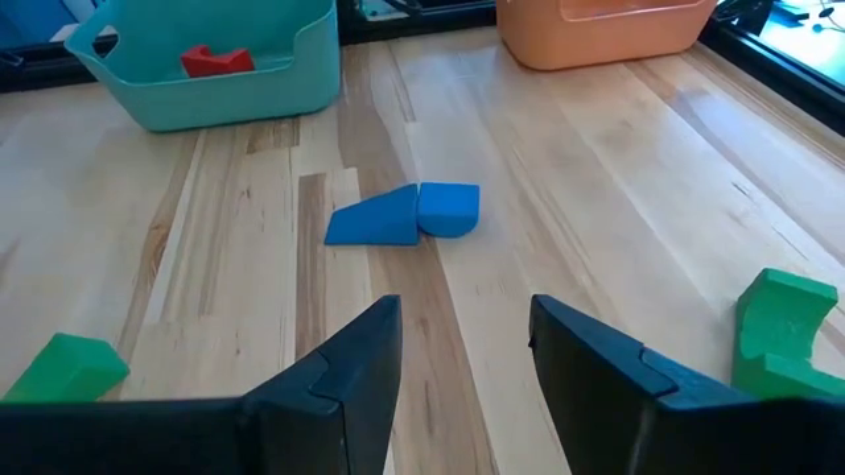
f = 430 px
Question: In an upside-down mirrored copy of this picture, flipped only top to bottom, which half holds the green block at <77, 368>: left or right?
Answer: left

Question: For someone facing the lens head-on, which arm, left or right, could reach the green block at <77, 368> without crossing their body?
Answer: right

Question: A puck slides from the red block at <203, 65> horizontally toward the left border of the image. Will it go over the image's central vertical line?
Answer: no

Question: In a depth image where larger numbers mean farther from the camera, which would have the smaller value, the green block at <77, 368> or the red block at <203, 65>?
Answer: the green block

